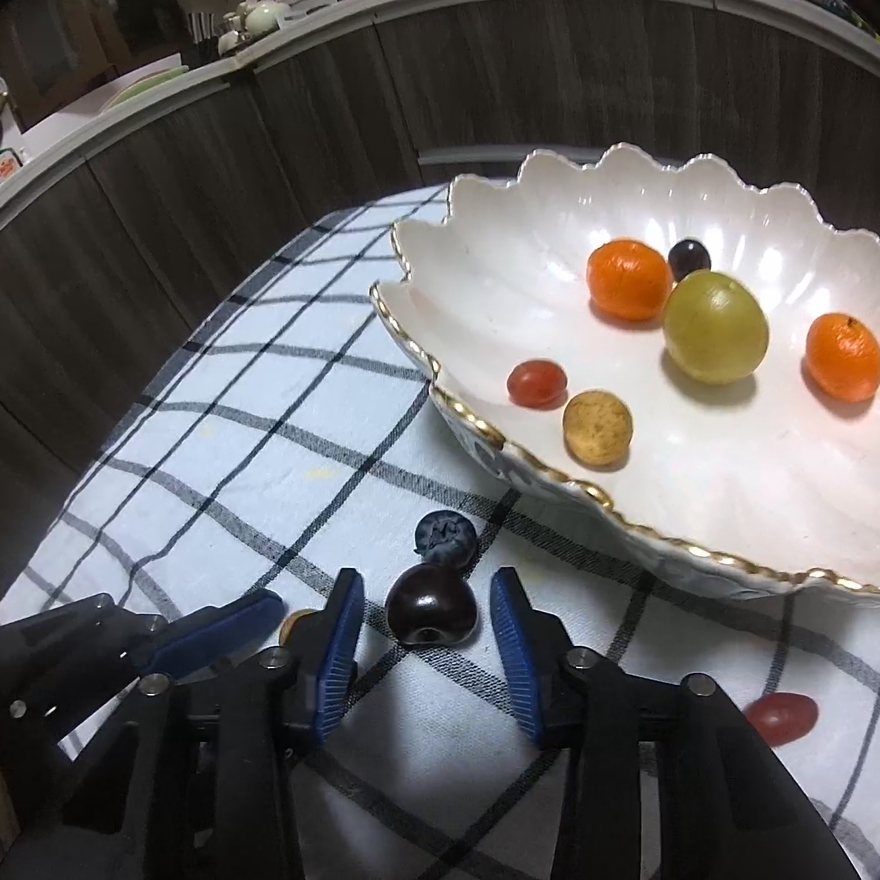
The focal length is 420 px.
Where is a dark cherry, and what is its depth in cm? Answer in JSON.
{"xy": [429, 603], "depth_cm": 11.6}
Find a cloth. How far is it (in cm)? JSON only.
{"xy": [286, 450], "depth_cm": 19.2}
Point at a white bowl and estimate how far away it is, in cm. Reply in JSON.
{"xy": [753, 487], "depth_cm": 12.1}
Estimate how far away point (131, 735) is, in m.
0.049
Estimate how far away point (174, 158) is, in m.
0.561
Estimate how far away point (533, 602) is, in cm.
12.9
